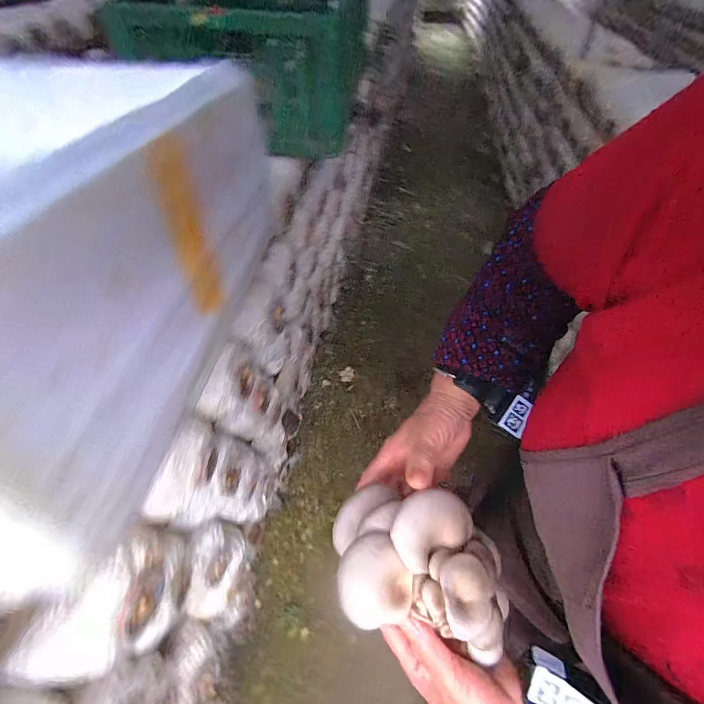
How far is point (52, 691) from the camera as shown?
0.384 m

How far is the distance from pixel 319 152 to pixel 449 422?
725 mm

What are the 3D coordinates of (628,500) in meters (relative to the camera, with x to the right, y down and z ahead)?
(0.150, 0.080, 0.200)

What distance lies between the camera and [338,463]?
49.29 inches

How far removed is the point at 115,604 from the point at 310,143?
0.844m

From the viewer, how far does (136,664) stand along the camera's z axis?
0.497 meters

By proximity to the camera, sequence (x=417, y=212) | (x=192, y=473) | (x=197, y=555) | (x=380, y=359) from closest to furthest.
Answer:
(x=192, y=473) < (x=197, y=555) < (x=380, y=359) < (x=417, y=212)

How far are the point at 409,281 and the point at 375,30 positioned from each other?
1190 mm

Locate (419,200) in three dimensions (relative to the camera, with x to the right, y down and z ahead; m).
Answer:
(0.487, -1.087, 2.645)

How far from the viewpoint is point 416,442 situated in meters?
0.332

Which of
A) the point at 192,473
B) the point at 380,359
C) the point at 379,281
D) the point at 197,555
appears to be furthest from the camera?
the point at 379,281

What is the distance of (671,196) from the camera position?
6.41 inches

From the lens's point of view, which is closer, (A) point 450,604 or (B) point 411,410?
(A) point 450,604

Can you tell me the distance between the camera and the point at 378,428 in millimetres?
1365

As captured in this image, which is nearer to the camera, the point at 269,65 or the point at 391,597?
the point at 391,597

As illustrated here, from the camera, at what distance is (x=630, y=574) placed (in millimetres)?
205

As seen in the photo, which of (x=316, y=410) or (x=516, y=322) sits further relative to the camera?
(x=316, y=410)

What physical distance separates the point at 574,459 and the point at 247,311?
556 millimetres

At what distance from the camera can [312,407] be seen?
4.513 ft

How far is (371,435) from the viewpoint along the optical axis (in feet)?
4.418

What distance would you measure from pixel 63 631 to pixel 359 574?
1.079 feet

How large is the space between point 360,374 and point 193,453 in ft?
3.506

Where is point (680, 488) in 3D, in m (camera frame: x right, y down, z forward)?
(0.159, 0.066, 0.178)
